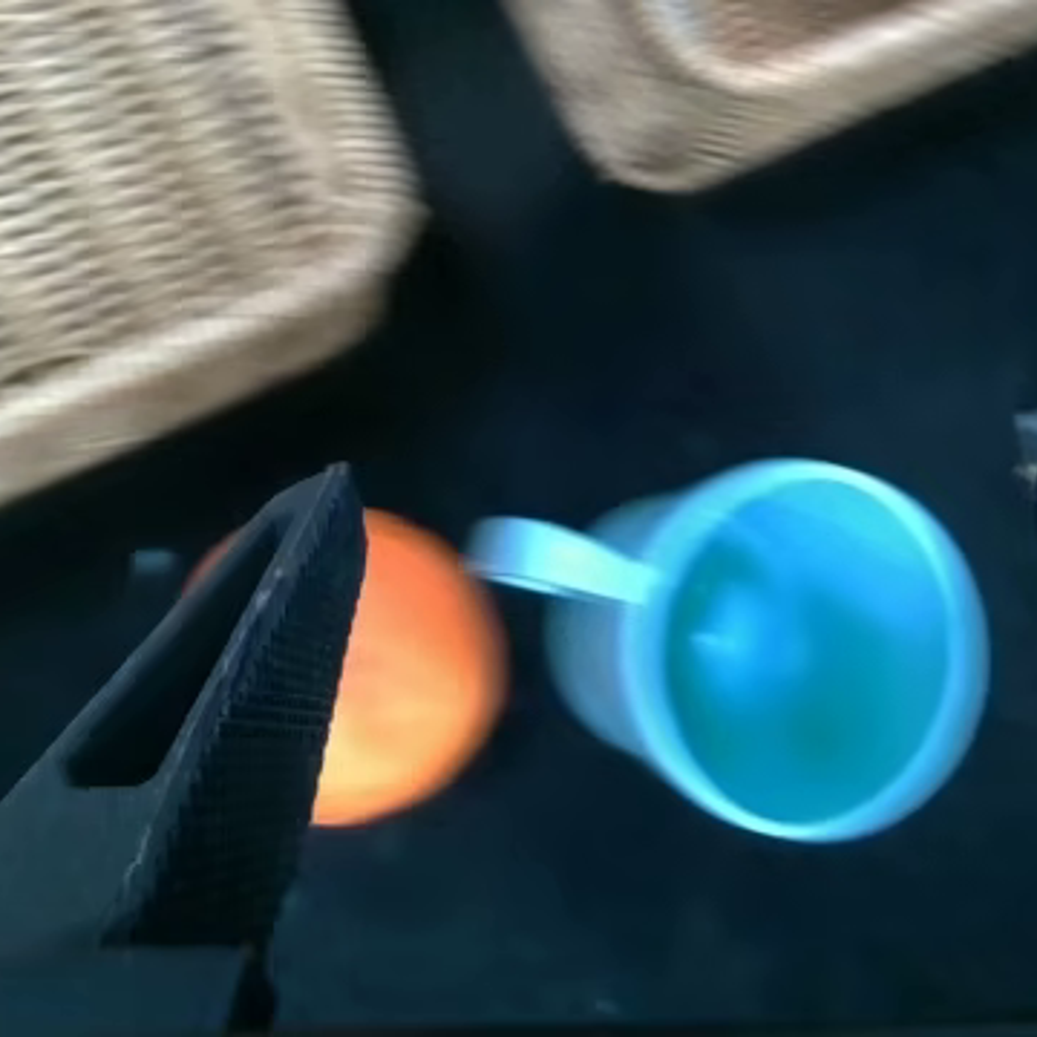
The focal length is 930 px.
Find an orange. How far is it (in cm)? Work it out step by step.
Position in the image: (422, 666)
Edge pixels: (398, 811), (444, 544)
Apparent size = sqrt((444 - 398)^2 + (811 - 544)^2) = 271 px
Actual size: about 5.9 cm
Depth = focal length * actual size / apparent size = 930 * 5.9 / 271 = 20.2 cm
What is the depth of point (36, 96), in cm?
23.1
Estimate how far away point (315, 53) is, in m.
0.19
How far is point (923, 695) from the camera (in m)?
0.21
